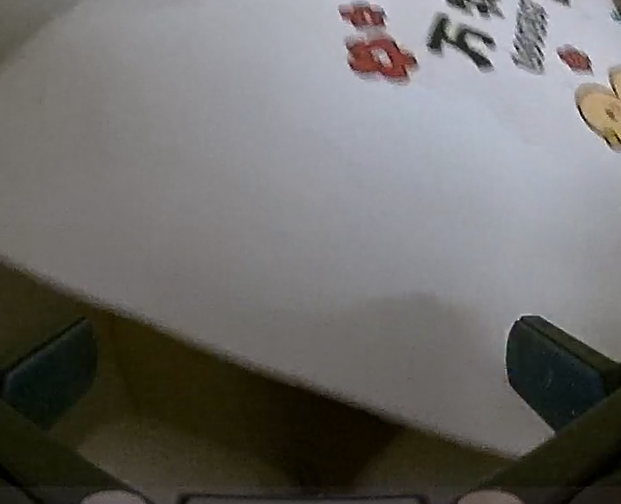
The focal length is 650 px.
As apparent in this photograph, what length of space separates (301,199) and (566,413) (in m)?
0.123

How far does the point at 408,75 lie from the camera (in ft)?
0.868

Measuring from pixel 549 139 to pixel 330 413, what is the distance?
15.0 cm

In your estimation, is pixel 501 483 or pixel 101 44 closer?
pixel 501 483

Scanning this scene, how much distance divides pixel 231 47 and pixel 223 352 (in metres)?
0.136

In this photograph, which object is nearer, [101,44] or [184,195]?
[184,195]

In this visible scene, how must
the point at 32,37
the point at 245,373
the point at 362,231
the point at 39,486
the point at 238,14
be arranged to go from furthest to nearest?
1. the point at 238,14
2. the point at 32,37
3. the point at 362,231
4. the point at 245,373
5. the point at 39,486

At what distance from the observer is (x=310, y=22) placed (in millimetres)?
276

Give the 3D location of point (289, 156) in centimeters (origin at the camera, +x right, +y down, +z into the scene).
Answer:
(-0.8, -3.4, 22.8)

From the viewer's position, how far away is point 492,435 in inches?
7.01

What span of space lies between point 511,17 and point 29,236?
25.5 centimetres

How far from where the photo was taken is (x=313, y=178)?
0.224m

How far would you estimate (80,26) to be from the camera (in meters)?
0.247

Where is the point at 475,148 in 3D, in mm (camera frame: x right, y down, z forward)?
(65, -40, 245)

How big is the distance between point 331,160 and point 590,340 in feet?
0.365

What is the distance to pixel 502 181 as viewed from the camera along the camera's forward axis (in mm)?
237

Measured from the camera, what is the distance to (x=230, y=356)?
18.2cm

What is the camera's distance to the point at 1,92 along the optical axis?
0.717ft

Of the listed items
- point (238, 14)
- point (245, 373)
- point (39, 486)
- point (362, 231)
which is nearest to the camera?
point (39, 486)

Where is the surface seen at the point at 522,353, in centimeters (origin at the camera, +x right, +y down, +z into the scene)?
(4.8, 2.4, 14.1)

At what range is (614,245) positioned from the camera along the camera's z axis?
227mm

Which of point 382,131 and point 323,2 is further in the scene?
point 323,2

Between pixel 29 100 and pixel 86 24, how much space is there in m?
0.051
